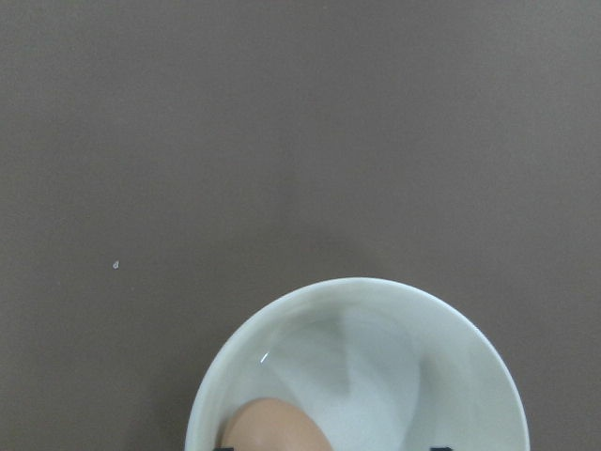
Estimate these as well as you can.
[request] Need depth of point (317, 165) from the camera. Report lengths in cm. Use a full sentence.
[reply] From the viewpoint of this photo, point (317, 165) is 21.1 centimetres away.
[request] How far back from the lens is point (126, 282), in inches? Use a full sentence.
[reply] Point (126, 282) lies at roughly 7.7 inches from the camera.
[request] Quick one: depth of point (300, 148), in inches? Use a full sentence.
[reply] Point (300, 148) lies at roughly 8.3 inches from the camera.
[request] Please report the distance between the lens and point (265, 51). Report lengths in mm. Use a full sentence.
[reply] The camera is separated from point (265, 51) by 217 millimetres.
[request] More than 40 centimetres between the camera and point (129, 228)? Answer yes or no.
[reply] No.
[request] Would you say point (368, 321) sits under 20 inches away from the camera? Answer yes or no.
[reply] Yes.
